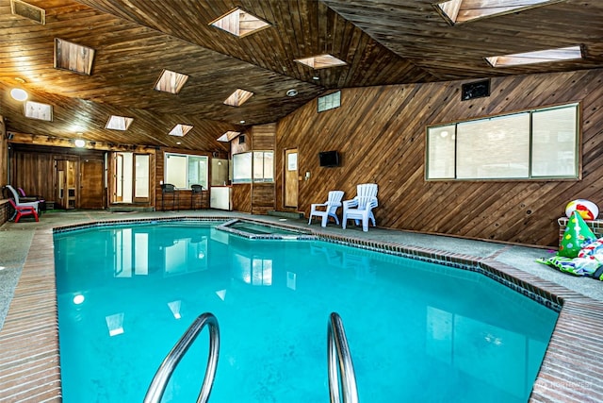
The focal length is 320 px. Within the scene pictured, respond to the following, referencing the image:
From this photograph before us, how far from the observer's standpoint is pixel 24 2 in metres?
4.20

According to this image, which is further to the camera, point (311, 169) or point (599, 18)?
point (311, 169)

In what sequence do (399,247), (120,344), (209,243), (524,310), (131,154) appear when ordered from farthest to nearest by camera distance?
(131,154), (209,243), (399,247), (524,310), (120,344)

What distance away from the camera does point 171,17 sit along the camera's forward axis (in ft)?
14.8

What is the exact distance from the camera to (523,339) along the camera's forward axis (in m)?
2.38

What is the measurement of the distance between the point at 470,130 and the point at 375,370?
5169 millimetres

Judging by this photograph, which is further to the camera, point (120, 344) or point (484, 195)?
point (484, 195)

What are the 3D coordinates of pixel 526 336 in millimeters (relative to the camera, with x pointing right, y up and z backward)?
(1707, -1023, -2418)

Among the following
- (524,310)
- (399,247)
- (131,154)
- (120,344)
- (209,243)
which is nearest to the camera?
(120,344)

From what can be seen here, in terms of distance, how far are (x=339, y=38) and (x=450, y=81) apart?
2448 mm

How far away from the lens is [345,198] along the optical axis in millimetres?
8000

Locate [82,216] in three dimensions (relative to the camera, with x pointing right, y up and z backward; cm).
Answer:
(-625, -43, -909)

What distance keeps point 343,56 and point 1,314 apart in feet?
18.5

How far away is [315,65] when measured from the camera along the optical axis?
6512 mm

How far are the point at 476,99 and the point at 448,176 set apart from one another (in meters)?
1.44

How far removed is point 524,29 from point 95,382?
5.25 m

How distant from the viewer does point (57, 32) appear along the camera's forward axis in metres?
4.93

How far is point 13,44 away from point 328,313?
649cm

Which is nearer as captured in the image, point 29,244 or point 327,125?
point 29,244

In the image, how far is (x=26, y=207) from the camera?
7.46 m

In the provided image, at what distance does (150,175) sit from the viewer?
1148 centimetres

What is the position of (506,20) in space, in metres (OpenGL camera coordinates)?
(2.31, 2.04, -3.59)

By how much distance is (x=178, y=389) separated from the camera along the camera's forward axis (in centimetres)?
180
